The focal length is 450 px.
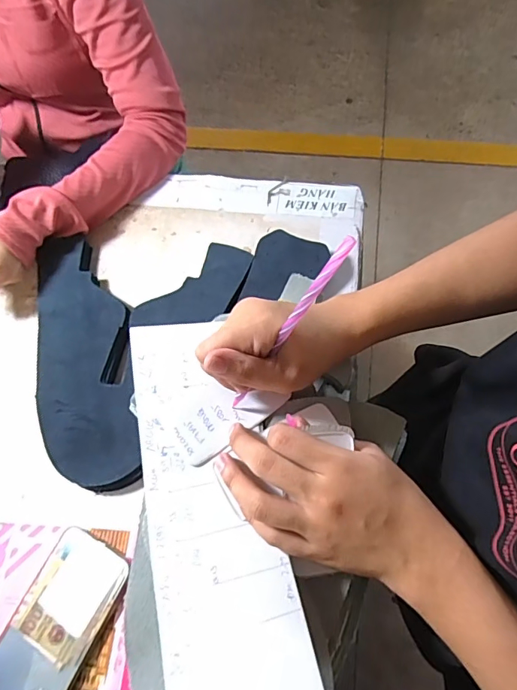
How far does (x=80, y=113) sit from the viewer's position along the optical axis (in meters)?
0.71

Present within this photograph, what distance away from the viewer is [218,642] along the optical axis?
0.962ft

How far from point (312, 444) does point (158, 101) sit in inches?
21.09

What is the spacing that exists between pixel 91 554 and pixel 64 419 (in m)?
0.15

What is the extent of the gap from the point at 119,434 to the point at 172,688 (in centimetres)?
26.0

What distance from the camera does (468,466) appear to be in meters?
0.33

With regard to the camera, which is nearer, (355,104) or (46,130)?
(46,130)

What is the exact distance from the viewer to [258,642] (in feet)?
0.97

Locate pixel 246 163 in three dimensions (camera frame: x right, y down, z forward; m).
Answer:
(-0.044, -0.734, 1.796)

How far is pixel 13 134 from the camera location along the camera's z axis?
771 mm

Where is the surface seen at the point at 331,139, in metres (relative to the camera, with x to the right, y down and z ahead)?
(0.302, -0.846, 1.807)

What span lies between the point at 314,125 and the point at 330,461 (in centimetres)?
184.9

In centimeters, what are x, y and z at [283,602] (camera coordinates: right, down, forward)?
(1.7, 16.9, 30.8)

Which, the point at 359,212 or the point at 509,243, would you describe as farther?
the point at 359,212

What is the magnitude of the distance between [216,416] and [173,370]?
50 mm

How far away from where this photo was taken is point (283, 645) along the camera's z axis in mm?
295

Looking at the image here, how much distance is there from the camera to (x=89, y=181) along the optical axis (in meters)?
0.58

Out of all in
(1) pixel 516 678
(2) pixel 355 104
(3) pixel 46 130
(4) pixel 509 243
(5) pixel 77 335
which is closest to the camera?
(1) pixel 516 678

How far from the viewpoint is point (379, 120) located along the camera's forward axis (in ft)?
5.87

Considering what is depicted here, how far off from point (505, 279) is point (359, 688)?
115.4 centimetres

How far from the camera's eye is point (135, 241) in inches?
24.14

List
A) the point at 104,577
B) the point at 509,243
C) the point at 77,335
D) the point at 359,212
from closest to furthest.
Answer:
the point at 509,243 → the point at 104,577 → the point at 77,335 → the point at 359,212

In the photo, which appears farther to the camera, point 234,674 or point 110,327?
point 110,327
